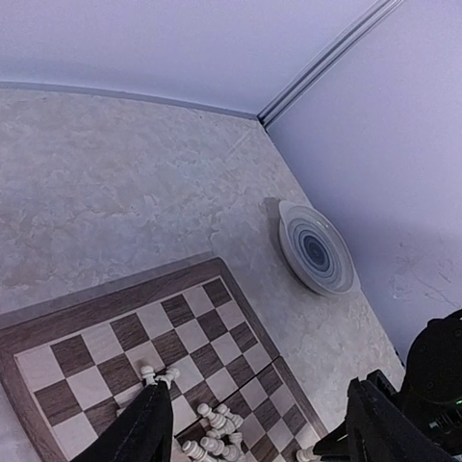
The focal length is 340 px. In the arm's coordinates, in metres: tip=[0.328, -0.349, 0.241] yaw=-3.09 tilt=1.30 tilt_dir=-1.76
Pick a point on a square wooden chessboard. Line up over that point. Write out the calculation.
Square wooden chessboard: at (67, 365)
Where the gripper would land: (81, 439)
Error right in the picture: about -0.028 m
Error up in the picture: about 0.056 m
Picture right, in the arm's axes = (cos(yaw), sin(yaw)) = (cos(-3.09), sin(-3.09)) = (-0.999, -0.052)
Picture up, in the arm's axes = (-sin(yaw), cos(yaw)) = (0.052, -0.999)
Move = error right * picture right + error up * picture up = -0.028 * (-0.999, -0.052) + 0.056 * (0.052, -0.999) = (0.031, -0.054) m
Goal = tip + move = (0.328, -0.349) + (0.031, -0.054) = (0.359, -0.403) m
Length of the move = sqrt(0.031^2 + (-0.054)^2) = 0.062 m
Lined up already (within 0.02 m)? 0.062 >= 0.02, so no
